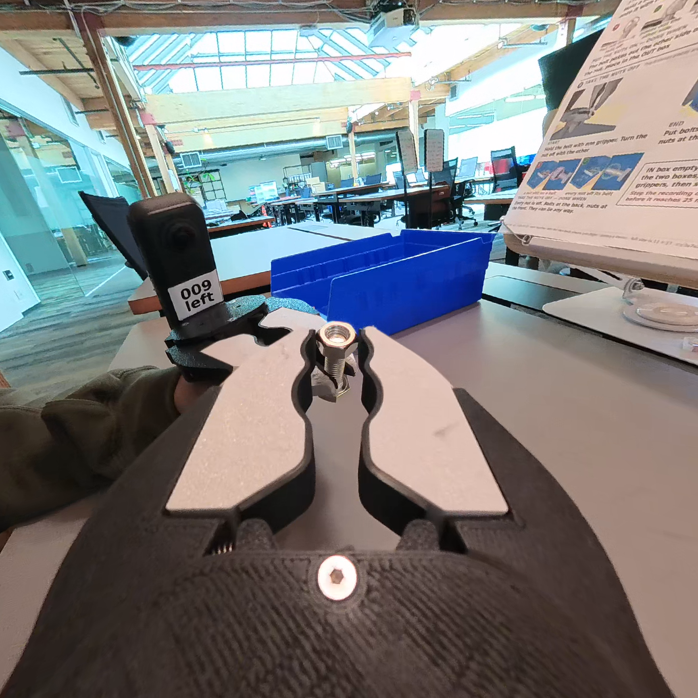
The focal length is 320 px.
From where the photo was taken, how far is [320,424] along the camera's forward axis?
30.4cm

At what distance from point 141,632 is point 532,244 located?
45.6cm

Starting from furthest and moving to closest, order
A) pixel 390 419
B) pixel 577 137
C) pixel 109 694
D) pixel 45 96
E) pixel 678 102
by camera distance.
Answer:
pixel 45 96 > pixel 577 137 > pixel 678 102 > pixel 390 419 > pixel 109 694

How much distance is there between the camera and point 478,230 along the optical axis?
184.92 inches

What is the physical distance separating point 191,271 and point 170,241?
0.026 metres

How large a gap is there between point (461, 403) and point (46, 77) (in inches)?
307.97

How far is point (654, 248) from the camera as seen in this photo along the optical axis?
0.285 m

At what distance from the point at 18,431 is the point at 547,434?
41.8cm

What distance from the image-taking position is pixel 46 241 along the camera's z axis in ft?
13.740

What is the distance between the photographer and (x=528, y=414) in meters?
0.284

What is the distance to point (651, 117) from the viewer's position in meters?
0.319

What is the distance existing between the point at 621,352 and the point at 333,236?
929mm

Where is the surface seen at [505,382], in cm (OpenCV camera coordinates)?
(15.5, 3.4, 32.8)

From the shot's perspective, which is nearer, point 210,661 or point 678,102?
point 210,661

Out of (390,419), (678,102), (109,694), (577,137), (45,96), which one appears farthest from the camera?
(45,96)

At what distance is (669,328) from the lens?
36.9cm

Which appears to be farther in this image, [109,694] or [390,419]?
[390,419]

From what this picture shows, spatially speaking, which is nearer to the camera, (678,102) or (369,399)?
(369,399)

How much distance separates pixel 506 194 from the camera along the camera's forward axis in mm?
2059

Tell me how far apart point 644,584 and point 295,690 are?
0.210m

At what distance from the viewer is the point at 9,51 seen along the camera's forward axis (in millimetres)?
4142

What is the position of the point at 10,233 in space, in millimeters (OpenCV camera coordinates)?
(-4323, -1476, 3993)

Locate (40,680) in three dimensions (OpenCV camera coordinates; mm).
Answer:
(-41, 44, 41)
